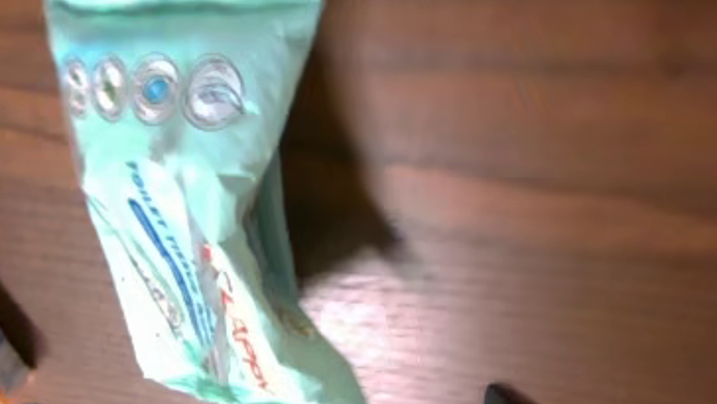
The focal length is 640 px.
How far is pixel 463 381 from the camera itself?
204 mm

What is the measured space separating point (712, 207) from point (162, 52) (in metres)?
0.137

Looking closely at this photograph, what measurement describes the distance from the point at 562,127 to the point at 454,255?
4.4 cm

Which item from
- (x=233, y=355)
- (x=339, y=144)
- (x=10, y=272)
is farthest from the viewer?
(x=10, y=272)

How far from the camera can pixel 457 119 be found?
0.553 feet

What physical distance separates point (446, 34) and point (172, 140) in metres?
0.072

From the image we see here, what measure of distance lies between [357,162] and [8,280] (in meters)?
0.134

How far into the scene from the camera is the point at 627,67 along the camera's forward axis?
15.9 cm

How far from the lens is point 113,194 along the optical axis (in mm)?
139

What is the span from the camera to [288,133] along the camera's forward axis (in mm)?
176

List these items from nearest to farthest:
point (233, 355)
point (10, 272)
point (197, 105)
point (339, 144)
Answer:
point (197, 105), point (233, 355), point (339, 144), point (10, 272)

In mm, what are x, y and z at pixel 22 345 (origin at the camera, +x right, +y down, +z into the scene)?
(-127, 55, 224)

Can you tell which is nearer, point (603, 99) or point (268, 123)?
point (268, 123)

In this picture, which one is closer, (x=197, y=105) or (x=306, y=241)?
(x=197, y=105)

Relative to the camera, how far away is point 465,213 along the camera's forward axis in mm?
179

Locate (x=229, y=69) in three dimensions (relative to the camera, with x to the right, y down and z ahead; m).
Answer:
(-0.026, -0.027, 0.126)

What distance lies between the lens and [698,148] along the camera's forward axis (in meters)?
0.166

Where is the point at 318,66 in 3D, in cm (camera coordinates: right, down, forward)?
(-1.1, -3.5, 16.7)

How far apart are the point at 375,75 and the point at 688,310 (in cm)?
10.4

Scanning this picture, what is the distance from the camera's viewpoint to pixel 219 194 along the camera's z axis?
0.425 ft

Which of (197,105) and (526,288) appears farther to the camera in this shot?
(526,288)

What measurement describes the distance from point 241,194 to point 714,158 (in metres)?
0.113

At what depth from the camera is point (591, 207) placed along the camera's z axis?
0.175 metres
